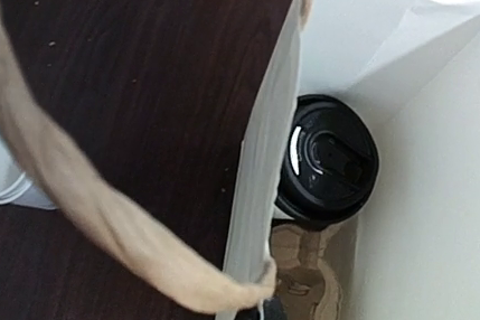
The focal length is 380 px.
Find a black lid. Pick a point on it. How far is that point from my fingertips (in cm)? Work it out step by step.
Where the fingertips would meet: at (261, 316), depth ≈ 9.3 cm
Black lid: at (330, 165), depth ≈ 23.3 cm
Forward = object depth - fingertip depth = 23.3 - 9.3 = 14.0 cm
Right of the fingertips ≈ 4.5 cm
Down from the fingertips ≈ -2.5 cm
Total distance = sqrt(forward^2 + right^2 + down^2) = sqrt(14.0^2 + 4.5^2 + (-2.5)^2) = 14.9 cm
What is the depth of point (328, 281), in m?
0.287
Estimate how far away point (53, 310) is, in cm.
31.7
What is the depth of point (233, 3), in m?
0.461
